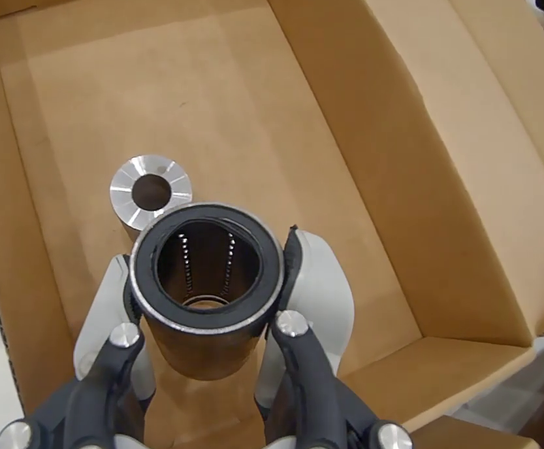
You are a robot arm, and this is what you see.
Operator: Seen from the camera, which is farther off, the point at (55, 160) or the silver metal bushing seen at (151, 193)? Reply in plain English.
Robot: The point at (55, 160) is farther.
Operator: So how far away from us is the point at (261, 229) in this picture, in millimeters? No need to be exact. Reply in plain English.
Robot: Somewhere near 113 millimetres.
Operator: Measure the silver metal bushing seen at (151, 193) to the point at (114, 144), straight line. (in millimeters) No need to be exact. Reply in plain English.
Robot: That's roughly 71 millimetres.
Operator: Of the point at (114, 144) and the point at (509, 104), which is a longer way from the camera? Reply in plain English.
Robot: The point at (509, 104) lies farther out.
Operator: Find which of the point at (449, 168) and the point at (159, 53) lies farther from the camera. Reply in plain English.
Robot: the point at (159, 53)
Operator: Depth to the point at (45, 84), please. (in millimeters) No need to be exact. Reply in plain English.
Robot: 187 millimetres, roughly.
